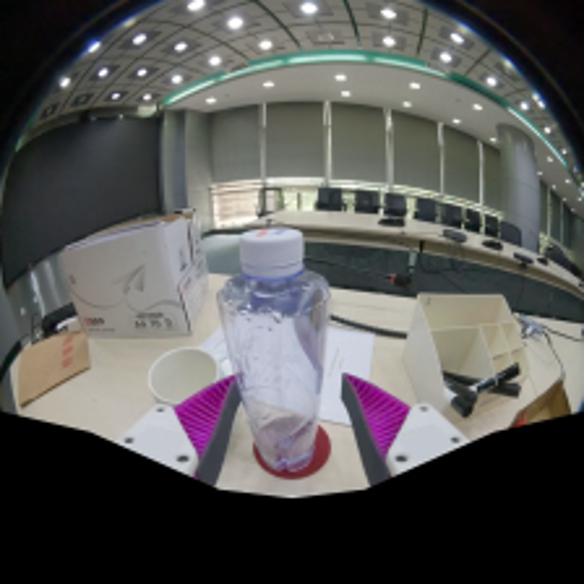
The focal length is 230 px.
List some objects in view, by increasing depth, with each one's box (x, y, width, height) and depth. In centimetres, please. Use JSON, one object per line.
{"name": "clear plastic bottle", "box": [216, 229, 112, 243], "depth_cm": 10.0}
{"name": "red round coaster", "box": [253, 425, 78, 55], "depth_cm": 21.7}
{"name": "white bowl", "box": [149, 347, 70, 57], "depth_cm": 23.6}
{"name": "beige desk organizer", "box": [404, 295, 125, 127], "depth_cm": 25.7}
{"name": "white cardboard box", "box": [60, 214, 149, 125], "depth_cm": 34.3}
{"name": "white paper sheet", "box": [198, 326, 177, 99], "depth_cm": 37.9}
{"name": "black office chair", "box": [415, 198, 20, 24], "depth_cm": 380.7}
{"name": "black office chair", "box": [441, 203, 20, 26], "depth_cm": 389.5}
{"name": "black office chair", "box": [464, 209, 18, 23], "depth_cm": 393.3}
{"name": "black office chair", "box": [383, 193, 24, 23], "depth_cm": 414.0}
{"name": "black office chair", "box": [355, 190, 26, 24], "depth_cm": 423.0}
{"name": "black office chair", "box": [315, 188, 32, 23], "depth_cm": 431.5}

